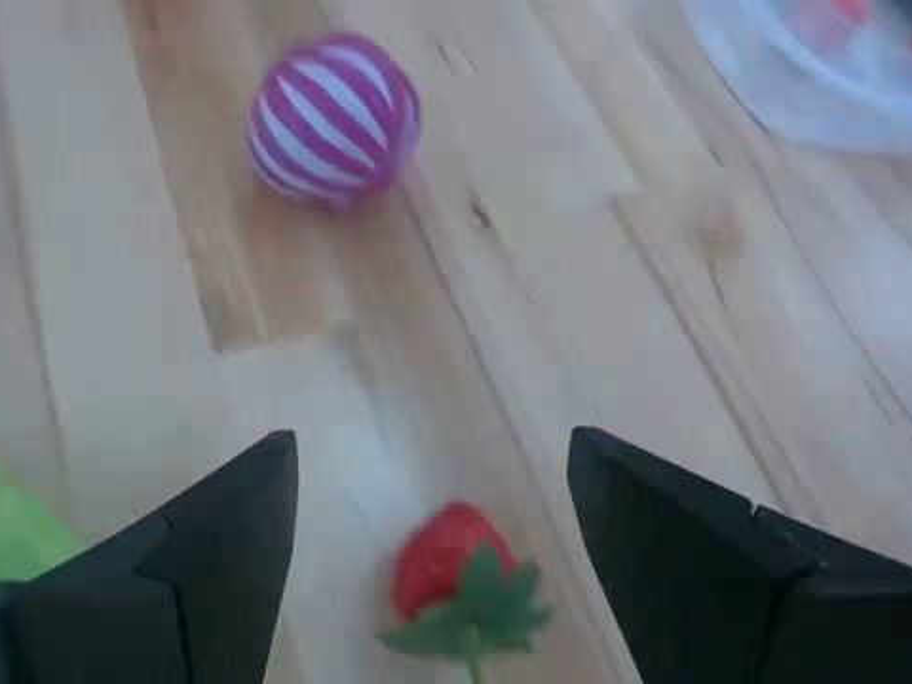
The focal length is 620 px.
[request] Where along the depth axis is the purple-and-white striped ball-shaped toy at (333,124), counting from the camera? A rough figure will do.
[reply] roughly 0.17 m
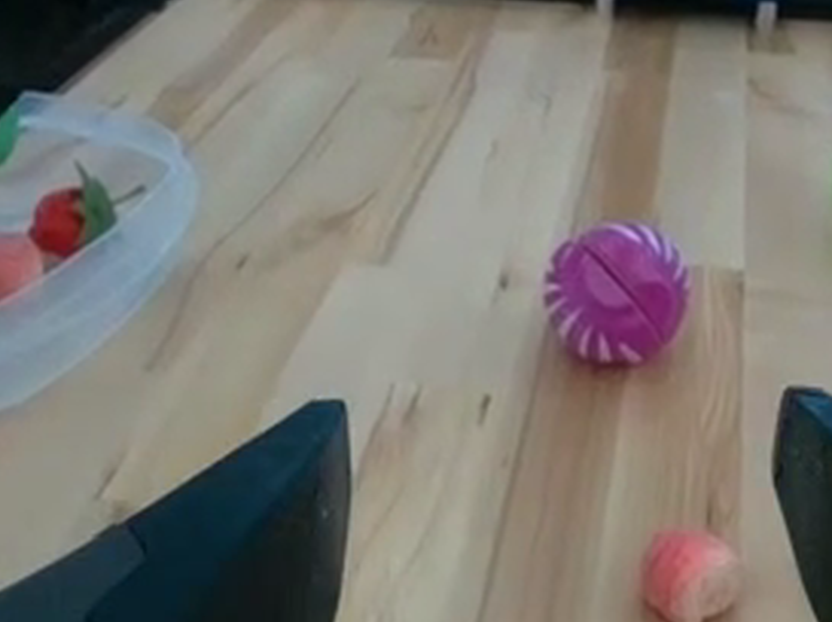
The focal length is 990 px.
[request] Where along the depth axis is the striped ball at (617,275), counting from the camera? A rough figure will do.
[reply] roughly 0.37 m
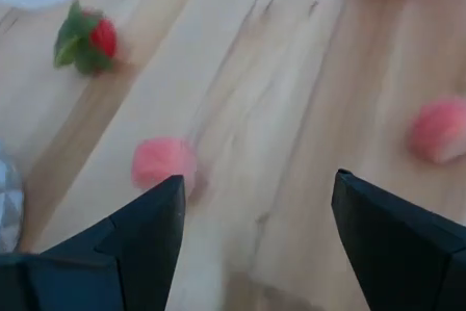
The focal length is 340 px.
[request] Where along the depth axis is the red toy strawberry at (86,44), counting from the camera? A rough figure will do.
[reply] roughly 0.19 m
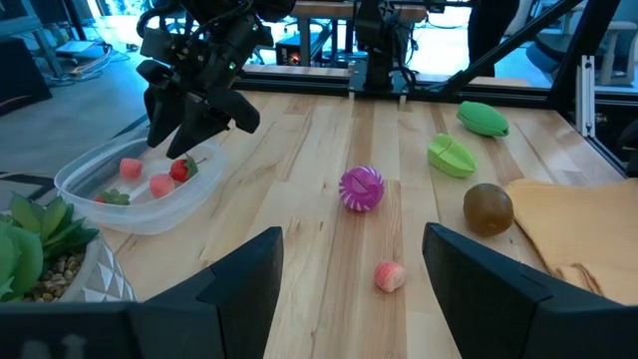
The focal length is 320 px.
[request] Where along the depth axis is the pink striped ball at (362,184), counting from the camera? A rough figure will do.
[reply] roughly 0.38 m
